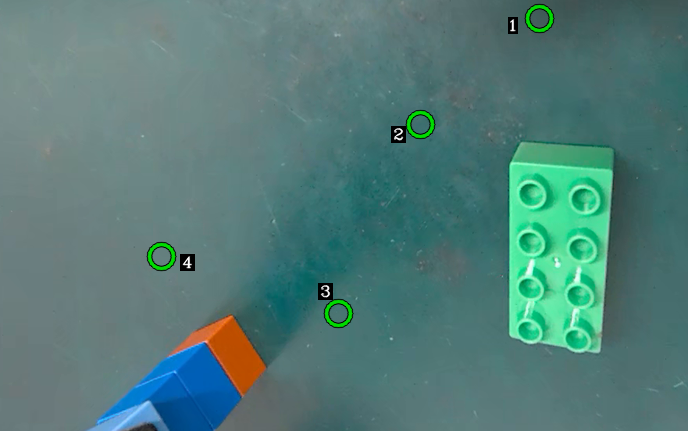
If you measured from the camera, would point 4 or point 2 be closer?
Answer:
point 2
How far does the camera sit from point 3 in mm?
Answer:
242
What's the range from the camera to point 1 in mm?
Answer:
151
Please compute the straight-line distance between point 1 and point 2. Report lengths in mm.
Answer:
55
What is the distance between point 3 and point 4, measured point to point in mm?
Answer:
95
